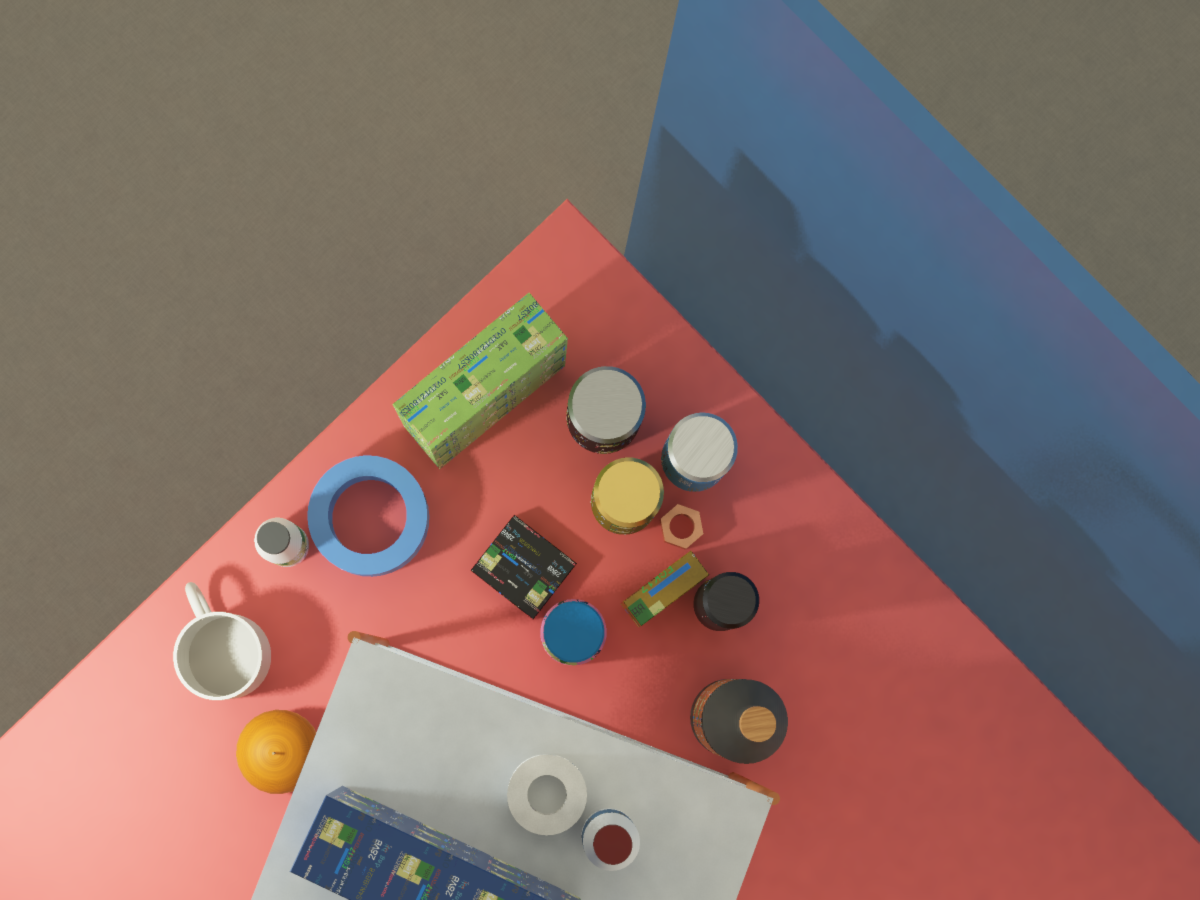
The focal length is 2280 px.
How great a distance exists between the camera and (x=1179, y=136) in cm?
327.4

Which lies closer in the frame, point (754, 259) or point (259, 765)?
point (259, 765)

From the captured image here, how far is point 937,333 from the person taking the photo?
7.023ft

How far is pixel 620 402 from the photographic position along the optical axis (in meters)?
2.162

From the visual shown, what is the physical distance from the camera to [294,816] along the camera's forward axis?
185.1 cm

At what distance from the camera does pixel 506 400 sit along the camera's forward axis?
2.162 metres

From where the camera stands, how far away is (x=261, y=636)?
7.206ft

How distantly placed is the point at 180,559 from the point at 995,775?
1.353m

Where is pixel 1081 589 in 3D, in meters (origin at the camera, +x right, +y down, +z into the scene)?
(0.526, 0.152, 2.493)

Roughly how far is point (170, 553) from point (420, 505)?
1.057 meters

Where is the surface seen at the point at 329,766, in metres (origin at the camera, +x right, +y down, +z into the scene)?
(-0.220, 0.257, 1.856)

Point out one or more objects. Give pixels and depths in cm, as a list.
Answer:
- nut (691, 516): 224.4 cm

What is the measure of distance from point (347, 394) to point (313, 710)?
1026 mm

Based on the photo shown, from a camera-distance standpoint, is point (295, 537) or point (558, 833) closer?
point (558, 833)

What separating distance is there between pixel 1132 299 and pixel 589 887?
1691mm

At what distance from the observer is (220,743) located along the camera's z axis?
7.313ft

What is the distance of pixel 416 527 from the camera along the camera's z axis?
2207 mm

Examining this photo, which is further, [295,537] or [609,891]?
[295,537]
